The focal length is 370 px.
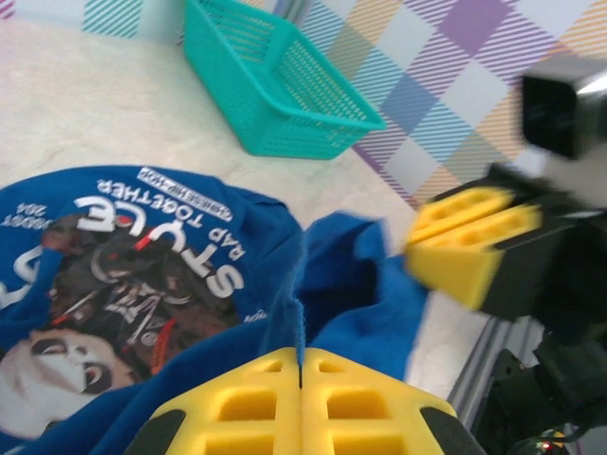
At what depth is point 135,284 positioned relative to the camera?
307 mm

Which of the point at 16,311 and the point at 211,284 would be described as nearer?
the point at 16,311

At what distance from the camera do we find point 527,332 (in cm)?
60.8

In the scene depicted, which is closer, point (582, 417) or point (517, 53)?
point (582, 417)

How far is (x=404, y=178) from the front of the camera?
2.562 feet

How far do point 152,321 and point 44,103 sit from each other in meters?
0.296

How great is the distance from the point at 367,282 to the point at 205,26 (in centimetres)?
52.2

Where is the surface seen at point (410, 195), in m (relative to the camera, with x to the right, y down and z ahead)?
(0.236, -0.069, 0.783)

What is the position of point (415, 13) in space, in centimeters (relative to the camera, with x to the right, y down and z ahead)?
(22.0, -40.2, 69.0)

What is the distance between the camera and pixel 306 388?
0.070 m

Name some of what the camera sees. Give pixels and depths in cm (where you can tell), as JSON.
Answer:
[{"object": "blue t-shirt", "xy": [346, 285], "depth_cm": 17.4}, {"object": "teal basket", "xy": [275, 90]}]

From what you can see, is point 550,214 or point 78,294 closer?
point 550,214

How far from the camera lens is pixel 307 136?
21.55 inches

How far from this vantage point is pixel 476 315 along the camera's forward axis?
563 millimetres

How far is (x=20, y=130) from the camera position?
37.1 centimetres

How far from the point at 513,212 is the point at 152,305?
26.5cm

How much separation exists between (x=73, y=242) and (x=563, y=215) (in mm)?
317

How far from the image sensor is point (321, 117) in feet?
1.648
